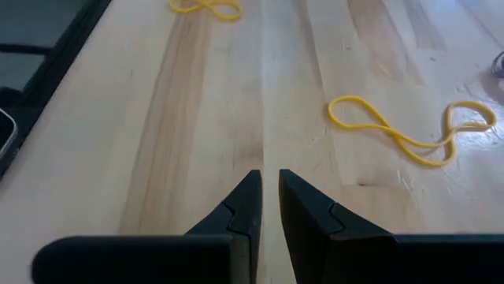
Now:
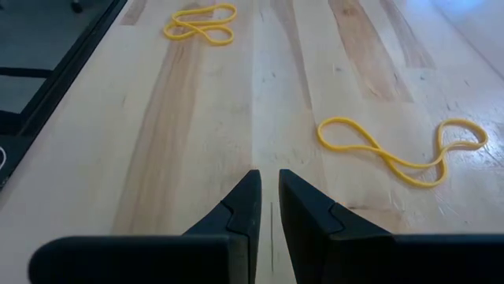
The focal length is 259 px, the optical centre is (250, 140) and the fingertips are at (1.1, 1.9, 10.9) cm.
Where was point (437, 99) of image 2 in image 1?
[447, 80]
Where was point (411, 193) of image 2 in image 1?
[419, 172]
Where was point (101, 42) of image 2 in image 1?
[104, 16]
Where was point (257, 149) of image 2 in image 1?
[269, 127]
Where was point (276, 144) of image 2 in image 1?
[287, 122]
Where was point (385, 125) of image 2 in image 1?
[395, 104]
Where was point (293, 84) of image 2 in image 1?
[303, 62]
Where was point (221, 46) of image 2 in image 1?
[230, 21]
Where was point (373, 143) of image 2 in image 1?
[383, 121]
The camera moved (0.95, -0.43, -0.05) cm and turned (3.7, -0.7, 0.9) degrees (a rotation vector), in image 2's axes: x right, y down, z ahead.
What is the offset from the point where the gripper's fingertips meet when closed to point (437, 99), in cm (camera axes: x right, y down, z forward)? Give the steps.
Same point in image 1: (447, 80)
Lens distortion: small
Corrected for the turn = (447, 80) rotated by (-3.7, 0.7, -0.9) degrees = (449, 94)
Parallax in x = 449 - 437 = 12 px
Pixels from centre = 449 - 250 = 199 px
Depth = (focal length * move right - pixels from centre * move ahead) / parallax = (259 * 0.95 - 199 * (-0.05)) / 12 = (246.05 - (-9.95)) / 12 = 256 / 12 = 21.3 cm
Right of the camera ≈ 15.6 cm
Down from the camera ≈ -3.5 cm
From the fingertips = (right, down, depth) - fingertips = (15.6, -3.5, 21.3) - (1.1, 1.9, 10.9) = (14.5, -5.4, 10.4) cm
Would closing now pinch that exact spot? no
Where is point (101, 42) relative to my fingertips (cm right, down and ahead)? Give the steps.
Same point in image 1: (104, 16)
Lens distortion: small
Corrected for the turn = (104, 16) rotated by (-3.7, 0.7, -0.9) degrees = (110, 39)
Parallax in x = 110 - 101 = 9 px, too small to triangulate
Depth by eye ≈ 23.1 cm
Right of the camera ≈ -13.5 cm
Down from the camera ≈ -8.8 cm
From the fingertips = (right, down, depth) - fingertips = (-13.5, -8.8, 23.1) - (1.1, 1.9, 10.9) = (-14.6, -10.7, 12.2) cm
Would closing now pinch that exact spot? no
